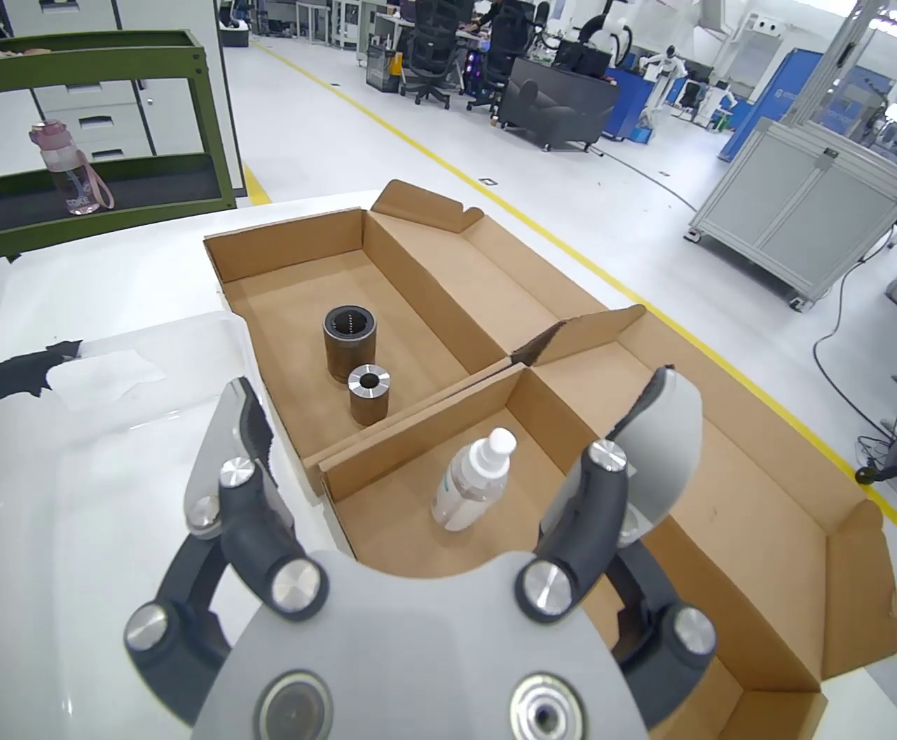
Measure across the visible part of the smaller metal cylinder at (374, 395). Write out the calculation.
Real span ≈ 3.4 cm
Edges: (350, 395), (388, 395)
Apparent span = 388 - 350 = 38 px
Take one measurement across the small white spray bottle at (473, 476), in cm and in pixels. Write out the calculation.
Real span ≈ 4.1 cm
Edges: (453, 457), (497, 500)
Apparent span = sqrt((497 - 453)^2 + (500 - 457)^2) = 62 px
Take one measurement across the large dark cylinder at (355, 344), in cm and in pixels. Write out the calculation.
Real span ≈ 4.7 cm
Edges: (325, 344), (375, 344)
Apparent span = 375 - 325 = 50 px
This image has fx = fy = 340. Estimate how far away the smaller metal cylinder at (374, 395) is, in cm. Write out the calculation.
Distance = focal length * real span / apparent span = 340 * 3.4 / 38 = 30.4 cm
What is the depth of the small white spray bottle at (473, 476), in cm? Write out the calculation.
Distance = focal length * real span / apparent span = 340 * 4.1 / 62 = 22.5 cm
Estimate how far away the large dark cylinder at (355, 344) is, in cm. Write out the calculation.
Distance = focal length * real span / apparent span = 340 * 4.7 / 50 = 32.0 cm
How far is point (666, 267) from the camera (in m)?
1.929
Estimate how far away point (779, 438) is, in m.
0.349
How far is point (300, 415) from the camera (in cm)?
32.6
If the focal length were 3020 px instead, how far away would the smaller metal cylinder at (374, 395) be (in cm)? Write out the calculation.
Distance = focal length * real span / apparent span = 3020 * 3.4 / 38 = 270.2 cm
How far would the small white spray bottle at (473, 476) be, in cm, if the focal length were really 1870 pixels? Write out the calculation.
Distance = focal length * real span / apparent span = 1870 * 4.1 / 62 = 123.7 cm
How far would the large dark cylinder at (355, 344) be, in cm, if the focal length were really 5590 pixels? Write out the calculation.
Distance = focal length * real span / apparent span = 5590 * 4.7 / 50 = 525.5 cm
